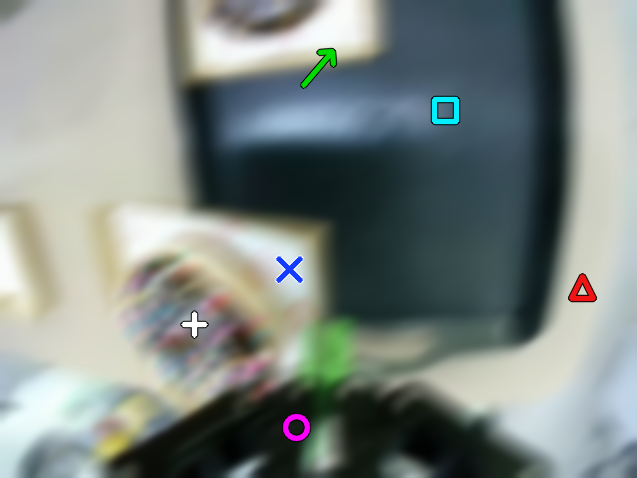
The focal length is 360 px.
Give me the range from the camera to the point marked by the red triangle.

About 27.9 centimeters.

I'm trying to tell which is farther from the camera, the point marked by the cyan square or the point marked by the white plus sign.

The farther one is the point marked by the cyan square.

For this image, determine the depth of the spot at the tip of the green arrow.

Depth: 22.6 centimeters.

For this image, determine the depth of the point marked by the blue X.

About 14.6 centimeters.

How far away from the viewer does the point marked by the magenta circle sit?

8.1 centimeters.

